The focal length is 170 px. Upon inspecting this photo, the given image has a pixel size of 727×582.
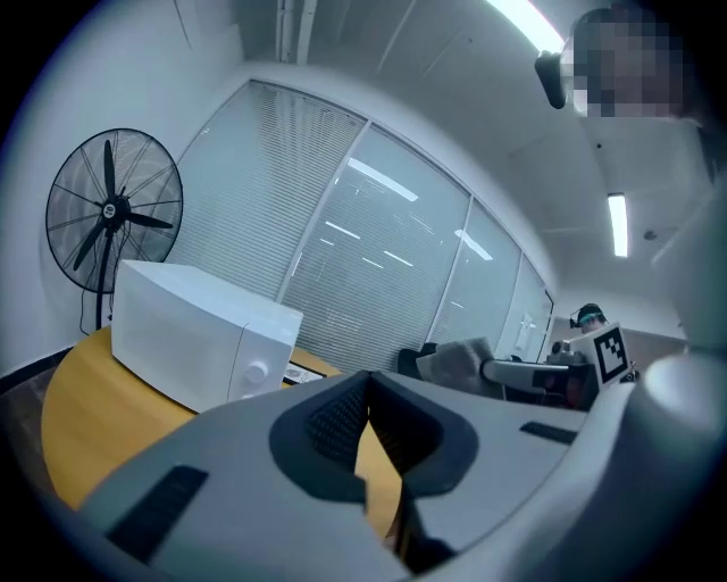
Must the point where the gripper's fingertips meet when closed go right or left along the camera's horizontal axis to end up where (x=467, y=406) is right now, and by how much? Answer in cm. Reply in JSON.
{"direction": "right", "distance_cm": 3.5}

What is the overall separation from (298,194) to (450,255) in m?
1.181

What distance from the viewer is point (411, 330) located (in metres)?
1.217

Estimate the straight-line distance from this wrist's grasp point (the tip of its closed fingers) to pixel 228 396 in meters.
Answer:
0.345

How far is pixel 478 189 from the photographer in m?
1.351

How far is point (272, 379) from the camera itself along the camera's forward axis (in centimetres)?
27.7

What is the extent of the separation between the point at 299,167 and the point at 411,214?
0.815 m

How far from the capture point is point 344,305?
1.055m

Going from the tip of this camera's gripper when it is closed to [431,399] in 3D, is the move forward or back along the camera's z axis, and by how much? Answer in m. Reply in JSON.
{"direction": "back", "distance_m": 0.042}

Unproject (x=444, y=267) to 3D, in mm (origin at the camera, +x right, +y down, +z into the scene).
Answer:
(625, -176, 1268)

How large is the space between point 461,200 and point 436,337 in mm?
1196

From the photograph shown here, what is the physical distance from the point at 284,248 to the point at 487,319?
187.6cm

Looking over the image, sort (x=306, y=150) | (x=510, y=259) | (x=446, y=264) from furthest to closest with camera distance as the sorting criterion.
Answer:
(x=510, y=259), (x=446, y=264), (x=306, y=150)

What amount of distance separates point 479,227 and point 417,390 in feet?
5.848

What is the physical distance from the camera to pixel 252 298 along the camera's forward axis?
46.5cm

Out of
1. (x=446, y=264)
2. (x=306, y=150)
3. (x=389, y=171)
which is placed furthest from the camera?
(x=446, y=264)

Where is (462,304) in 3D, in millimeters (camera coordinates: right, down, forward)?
(844, 121, 1360)

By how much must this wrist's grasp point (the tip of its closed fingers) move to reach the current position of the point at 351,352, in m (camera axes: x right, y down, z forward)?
(-0.097, 0.360, 0.974)

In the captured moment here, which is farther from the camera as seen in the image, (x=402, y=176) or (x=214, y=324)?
(x=402, y=176)

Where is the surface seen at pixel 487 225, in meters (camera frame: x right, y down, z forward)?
(1.204, -0.634, 1.413)

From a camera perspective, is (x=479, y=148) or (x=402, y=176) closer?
(x=402, y=176)

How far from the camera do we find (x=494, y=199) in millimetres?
1432

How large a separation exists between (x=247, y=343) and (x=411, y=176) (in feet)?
4.604

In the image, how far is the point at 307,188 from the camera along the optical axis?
92.5 cm

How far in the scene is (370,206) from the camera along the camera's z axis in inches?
41.52

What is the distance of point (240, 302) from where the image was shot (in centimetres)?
36.7

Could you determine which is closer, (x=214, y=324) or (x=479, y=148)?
(x=214, y=324)
